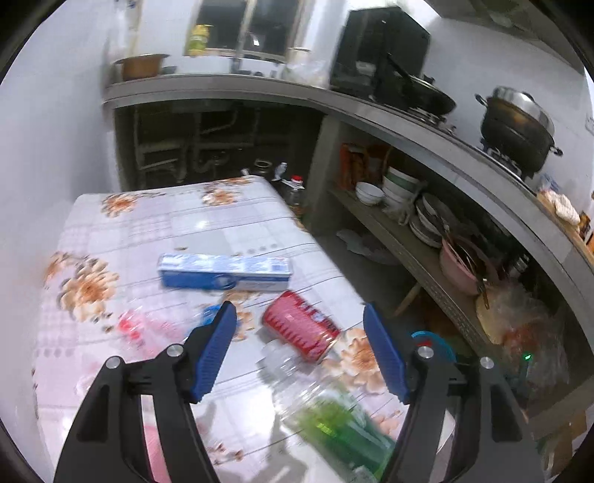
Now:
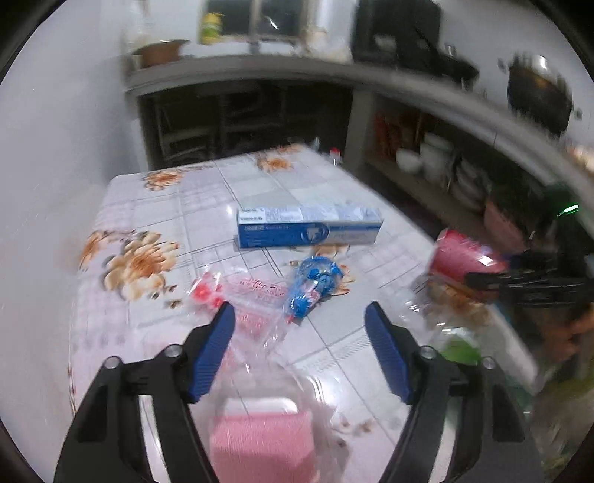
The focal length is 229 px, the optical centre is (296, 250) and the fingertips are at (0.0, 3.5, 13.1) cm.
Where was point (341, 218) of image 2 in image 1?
[247, 270]
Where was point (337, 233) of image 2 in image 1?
[246, 282]
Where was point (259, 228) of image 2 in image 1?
[175, 274]
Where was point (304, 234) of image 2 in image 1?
[215, 281]
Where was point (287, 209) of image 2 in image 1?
[202, 257]
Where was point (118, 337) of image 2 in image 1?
[68, 350]
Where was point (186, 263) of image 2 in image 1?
[122, 294]
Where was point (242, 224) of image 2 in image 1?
[161, 270]
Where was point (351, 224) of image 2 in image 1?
[257, 276]
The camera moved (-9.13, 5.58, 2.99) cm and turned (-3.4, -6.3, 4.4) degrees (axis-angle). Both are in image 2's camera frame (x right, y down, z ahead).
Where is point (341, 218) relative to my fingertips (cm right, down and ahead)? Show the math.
Same point in image 1: (247, 270)
Lens distortion: small
With the camera's turn undone = (247, 270) rotated by (3.4, 6.3, -4.4) degrees = (274, 259)
Parallax in x = 274 - 341 = -67 px
Pixels from centre = 274 - 296 = -22 px
Depth = (focal length * move right - pixels from centre * move ahead) / parallax = (229 * (-9.13) - (-22) * 2.99) / (-67) = (-2090.77 - (-65.78)) / (-67) = -2024.99 / (-67) = 30.2 cm
Right of the camera = (x - centre x) * depth / focal length = (341 - 296) * 30.2 / 229 = 5.9 cm
Down from the camera = (y - centre y) * depth / focal length = (218 - 250) * 30.2 / 229 = -4.2 cm
From the fingertips = (right, down, depth) - fingertips = (5.9, -4.2, 30.2) - (0.0, 3.5, 13.1) = (5.9, -7.7, 17.1) cm
Between the fingers? no
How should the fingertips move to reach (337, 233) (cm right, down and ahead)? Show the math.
Same point in image 1: (246, 282)
Lens distortion: small
With the camera's turn undone = (246, 282) rotated by (3.4, 6.3, -4.4) degrees = (274, 271)
Parallax in x = 274 - 337 = -63 px
Pixels from centre = 274 - 296 = -22 px
Depth = (focal length * move right - pixels from centre * move ahead) / parallax = (229 * (-9.13) - (-22) * 2.99) / (-63) = (-2090.77 - (-65.78)) / (-63) = -2024.99 / (-63) = 32.1 cm
Right of the camera = (x - centre x) * depth / focal length = (337 - 296) * 32.1 / 229 = 5.7 cm
Down from the camera = (y - centre y) * depth / focal length = (233 - 250) * 32.1 / 229 = -2.4 cm
From the fingertips = (right, down, depth) - fingertips = (5.7, -2.4, 32.1) - (0.0, 3.5, 13.1) = (5.7, -5.9, 19.0) cm
Between the fingers? no
